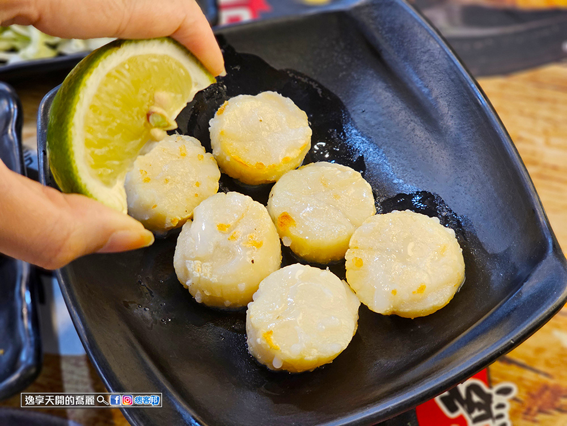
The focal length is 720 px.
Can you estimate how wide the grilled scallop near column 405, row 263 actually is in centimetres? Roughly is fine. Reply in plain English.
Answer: That'd be about 3 centimeters.
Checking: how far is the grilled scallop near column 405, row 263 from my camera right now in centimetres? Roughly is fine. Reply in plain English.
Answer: Roughly 18 centimeters from the viewpoint.
